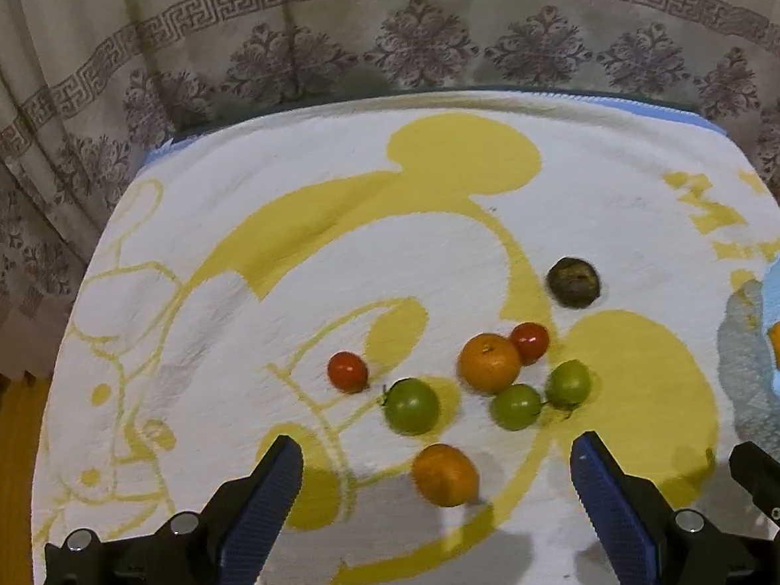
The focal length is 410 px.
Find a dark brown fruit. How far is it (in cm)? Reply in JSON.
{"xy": [571, 279], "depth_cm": 28.5}
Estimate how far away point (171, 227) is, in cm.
33.4
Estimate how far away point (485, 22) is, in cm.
37.9
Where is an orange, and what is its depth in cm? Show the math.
Position in the image: (446, 477)
Endpoints: (417, 488), (471, 463)
Apparent span = sqrt((471 - 417)^2 + (488 - 463)^2) = 60 px
True span ≈ 3.4 cm
Depth = focal length * true span / apparent span = 410 * 3.4 / 60 = 23.2 cm
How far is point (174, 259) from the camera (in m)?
0.316
